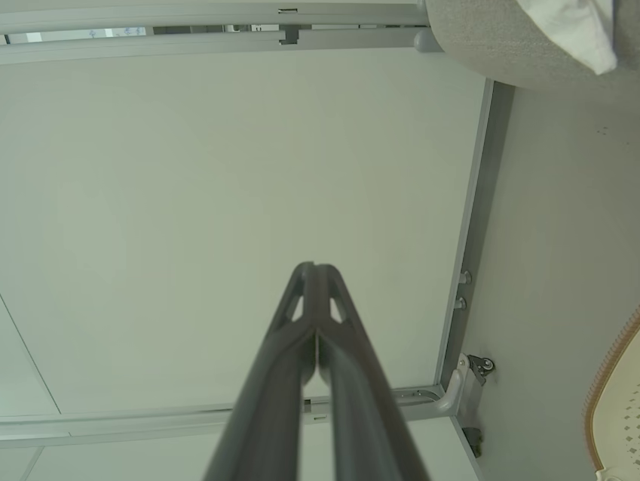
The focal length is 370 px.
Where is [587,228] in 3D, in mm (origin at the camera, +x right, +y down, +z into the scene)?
(454, -20, 638)

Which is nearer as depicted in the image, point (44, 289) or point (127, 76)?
point (127, 76)

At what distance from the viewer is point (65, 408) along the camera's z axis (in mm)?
1059

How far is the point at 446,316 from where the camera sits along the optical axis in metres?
1.046

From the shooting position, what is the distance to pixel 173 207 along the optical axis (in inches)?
32.72

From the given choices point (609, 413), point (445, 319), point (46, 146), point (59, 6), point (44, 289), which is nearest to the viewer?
point (609, 413)

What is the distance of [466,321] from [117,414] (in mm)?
1079

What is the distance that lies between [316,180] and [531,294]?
1.709 feet

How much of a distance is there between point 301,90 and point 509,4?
537 millimetres

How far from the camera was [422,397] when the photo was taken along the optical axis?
44.19 inches

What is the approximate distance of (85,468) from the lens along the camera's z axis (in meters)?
0.937

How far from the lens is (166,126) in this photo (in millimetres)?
756

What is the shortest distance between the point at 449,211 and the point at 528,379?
16.13 inches

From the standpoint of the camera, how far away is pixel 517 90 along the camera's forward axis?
79.3 cm

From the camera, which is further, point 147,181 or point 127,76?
point 147,181

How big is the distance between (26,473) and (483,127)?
144.1 cm

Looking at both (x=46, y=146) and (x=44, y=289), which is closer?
(x=46, y=146)

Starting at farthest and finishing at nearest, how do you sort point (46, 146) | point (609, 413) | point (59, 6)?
point (46, 146)
point (59, 6)
point (609, 413)

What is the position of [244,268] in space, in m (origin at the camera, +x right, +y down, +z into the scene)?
(-0.188, 0.070, 0.918)

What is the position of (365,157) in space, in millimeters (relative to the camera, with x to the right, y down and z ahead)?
(102, -184, 827)

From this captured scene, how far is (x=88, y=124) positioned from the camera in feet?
2.422

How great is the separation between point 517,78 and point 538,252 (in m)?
0.542

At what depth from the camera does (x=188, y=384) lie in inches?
41.87
